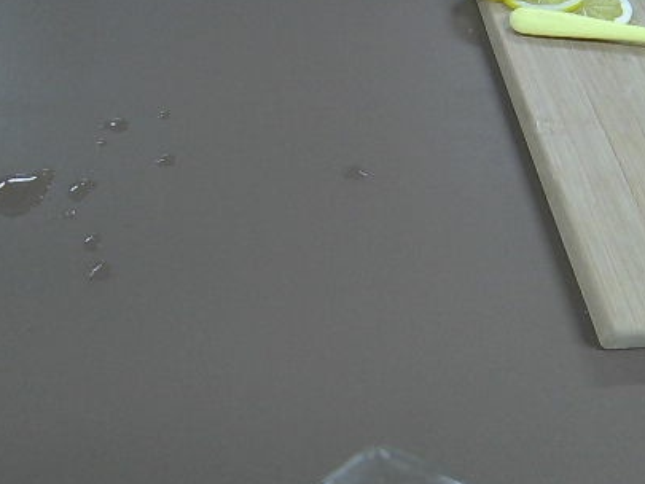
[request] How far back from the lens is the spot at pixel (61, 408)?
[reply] 345 mm
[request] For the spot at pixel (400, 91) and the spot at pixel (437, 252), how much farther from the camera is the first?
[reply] 83 mm
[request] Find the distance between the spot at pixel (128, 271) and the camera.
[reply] 394 mm
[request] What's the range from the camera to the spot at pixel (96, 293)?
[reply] 386 mm
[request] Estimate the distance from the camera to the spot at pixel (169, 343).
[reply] 368 mm
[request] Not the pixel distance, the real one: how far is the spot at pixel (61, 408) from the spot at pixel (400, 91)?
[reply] 285 mm
